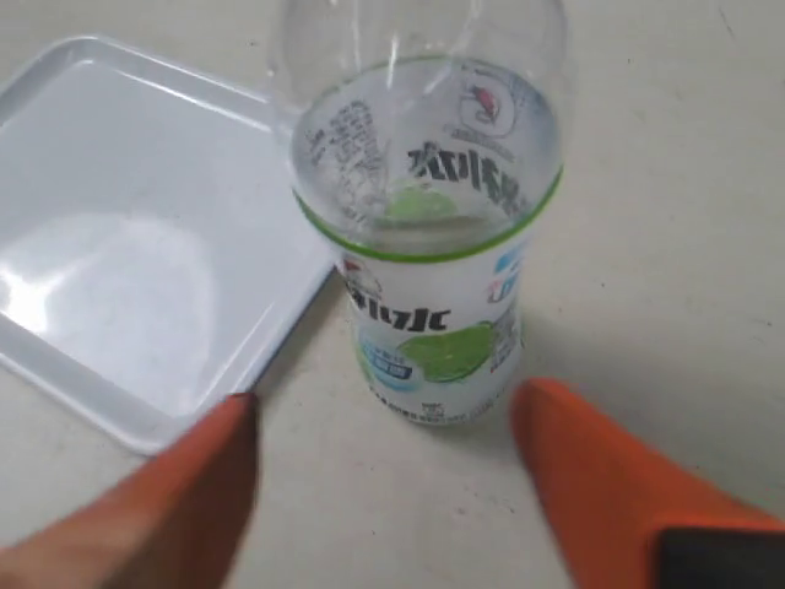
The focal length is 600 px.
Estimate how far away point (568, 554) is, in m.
0.102
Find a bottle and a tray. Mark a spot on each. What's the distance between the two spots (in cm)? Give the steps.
Bottle: pixel (429, 246), depth: about 14.8 cm
Tray: pixel (74, 331), depth: about 30.8 cm
Offset in the image plane: about 17.4 cm
Depth offset = 30.8 - 14.8 = 16.0 cm
Total distance = sqrt(offset in the image plane^2 + depth offset^2) = sqrt(17.4^2 + 16.0^2) = 23.6 cm
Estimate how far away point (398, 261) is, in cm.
15.2
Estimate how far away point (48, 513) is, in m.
0.265
